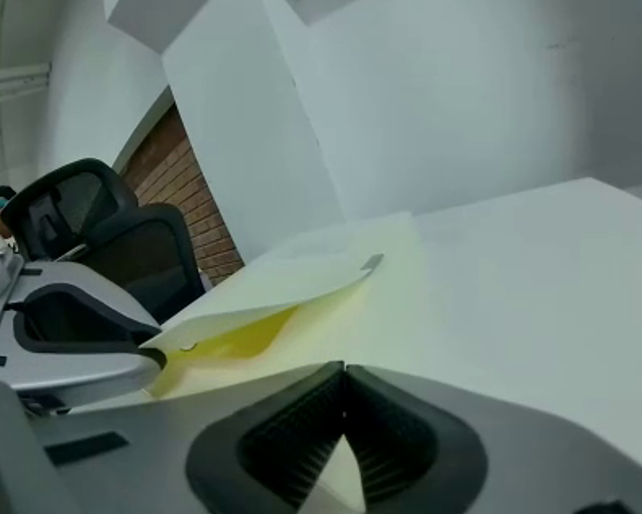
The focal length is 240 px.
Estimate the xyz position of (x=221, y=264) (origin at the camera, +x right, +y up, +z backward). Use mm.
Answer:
(-479, -39, -1158)

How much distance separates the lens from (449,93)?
454mm

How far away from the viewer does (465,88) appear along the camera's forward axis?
0.432 meters

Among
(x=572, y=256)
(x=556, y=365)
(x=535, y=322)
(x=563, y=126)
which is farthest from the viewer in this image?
(x=563, y=126)

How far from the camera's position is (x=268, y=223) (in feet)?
2.158

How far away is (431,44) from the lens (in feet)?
1.362

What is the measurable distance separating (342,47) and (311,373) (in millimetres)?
715

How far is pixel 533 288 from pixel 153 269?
71.7 centimetres

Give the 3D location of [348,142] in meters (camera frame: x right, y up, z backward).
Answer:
(0.069, 0.301, -0.596)

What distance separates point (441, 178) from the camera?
560 millimetres

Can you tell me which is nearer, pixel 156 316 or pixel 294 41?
pixel 294 41

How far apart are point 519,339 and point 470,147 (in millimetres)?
525

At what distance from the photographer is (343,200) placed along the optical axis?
0.534 meters

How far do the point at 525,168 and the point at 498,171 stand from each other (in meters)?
0.071

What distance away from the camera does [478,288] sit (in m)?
0.213

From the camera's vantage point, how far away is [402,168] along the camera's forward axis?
0.595 metres

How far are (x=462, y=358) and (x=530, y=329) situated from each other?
58 mm

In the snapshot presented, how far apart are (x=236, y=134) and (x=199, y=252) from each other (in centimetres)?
80.5

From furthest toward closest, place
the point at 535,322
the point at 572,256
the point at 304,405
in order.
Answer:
1. the point at 572,256
2. the point at 535,322
3. the point at 304,405

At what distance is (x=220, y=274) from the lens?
1.207 meters

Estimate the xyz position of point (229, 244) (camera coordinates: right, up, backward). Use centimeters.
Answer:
(-40.4, 5.1, -106.5)

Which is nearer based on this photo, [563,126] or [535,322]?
[535,322]

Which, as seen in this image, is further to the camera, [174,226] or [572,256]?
[174,226]
